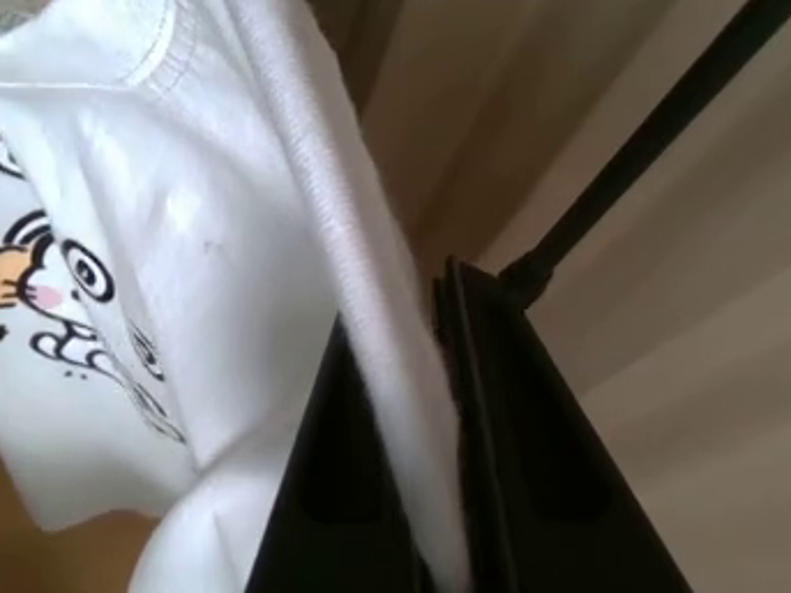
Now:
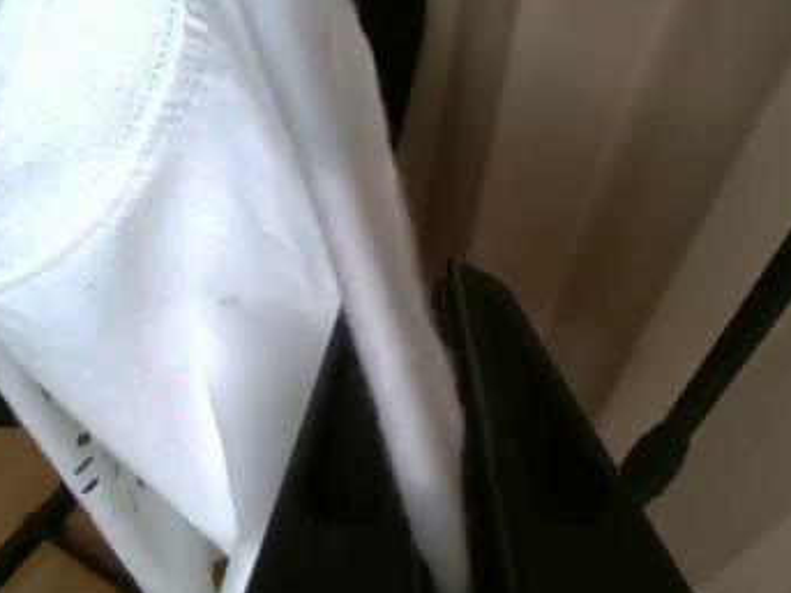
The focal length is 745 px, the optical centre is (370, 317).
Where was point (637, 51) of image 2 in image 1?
out of view
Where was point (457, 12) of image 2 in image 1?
out of view
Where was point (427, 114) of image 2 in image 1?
out of view
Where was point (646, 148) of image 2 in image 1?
out of view
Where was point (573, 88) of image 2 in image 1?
out of view
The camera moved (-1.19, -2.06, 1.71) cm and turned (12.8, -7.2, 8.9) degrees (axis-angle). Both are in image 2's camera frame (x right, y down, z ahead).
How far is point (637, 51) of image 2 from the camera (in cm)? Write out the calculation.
In image 1: out of view, so can't triangulate
Estimated depth ≈ 55.1 cm
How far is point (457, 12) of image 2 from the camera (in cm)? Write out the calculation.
In image 1: out of view, so can't triangulate
Estimated depth ≈ 58.8 cm
